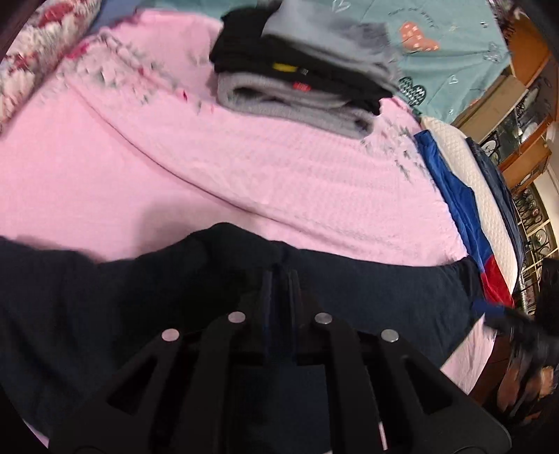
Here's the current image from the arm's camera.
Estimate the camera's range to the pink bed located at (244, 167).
~8.0 inches
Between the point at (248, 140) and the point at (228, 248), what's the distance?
~5.3 inches
